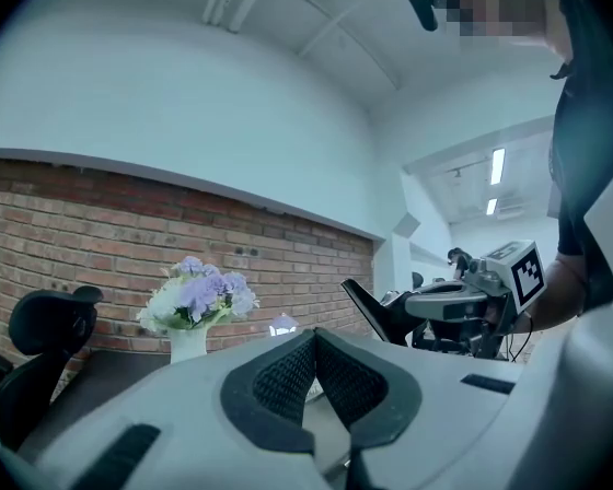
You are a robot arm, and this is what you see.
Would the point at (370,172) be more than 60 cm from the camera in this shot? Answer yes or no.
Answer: yes
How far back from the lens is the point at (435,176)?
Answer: 269 cm
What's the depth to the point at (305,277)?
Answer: 92 cm
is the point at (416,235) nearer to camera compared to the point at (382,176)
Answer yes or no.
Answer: no
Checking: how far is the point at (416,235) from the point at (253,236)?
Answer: 197 cm
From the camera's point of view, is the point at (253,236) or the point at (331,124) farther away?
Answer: the point at (331,124)
